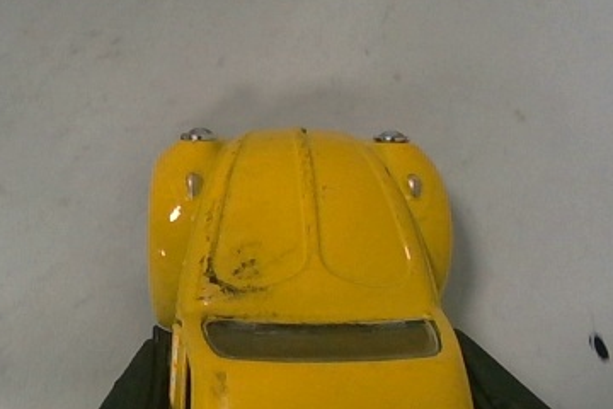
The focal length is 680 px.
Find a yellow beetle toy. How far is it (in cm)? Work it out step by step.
Position in the image: (312, 348)
Opposite edges: (171, 372), (462, 360)
Size in pixels = sqrt((462 - 171)^2 + (372 - 360)^2) = 291 px
Actual size ≈ 3.6 cm
Depth = focal length * actual size / size in pixels = 680 * 3.6 / 291 = 8.4 cm
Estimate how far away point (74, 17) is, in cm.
13.3
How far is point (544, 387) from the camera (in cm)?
11.9
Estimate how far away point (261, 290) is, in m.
0.09
